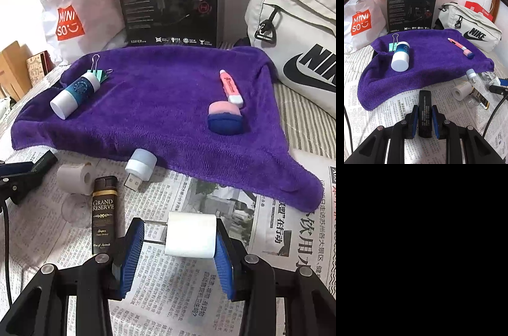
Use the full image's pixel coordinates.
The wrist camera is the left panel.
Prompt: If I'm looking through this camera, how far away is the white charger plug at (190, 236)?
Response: 9.9 cm or so.

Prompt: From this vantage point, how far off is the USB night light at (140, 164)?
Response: Looks like 15.5 cm.

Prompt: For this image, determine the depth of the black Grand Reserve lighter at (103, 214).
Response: Its depth is about 14.4 cm.

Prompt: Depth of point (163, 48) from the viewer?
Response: Looks like 26.7 cm.

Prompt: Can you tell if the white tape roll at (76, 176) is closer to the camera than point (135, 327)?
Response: no

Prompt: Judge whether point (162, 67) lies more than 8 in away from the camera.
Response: yes

